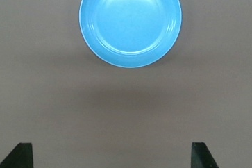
(1) Relative to my fingertips, how far to the side is the blue plate at [129, 16] in centimeters?
Solution: Right 0.9 centimetres.
(2) Along the direction of approach, how far does the blue plate at [129, 16] lie ahead of the tips?
A. 18.6 centimetres
B. 154.3 centimetres
C. 76.2 centimetres
D. 37.7 centimetres
Solution: D.
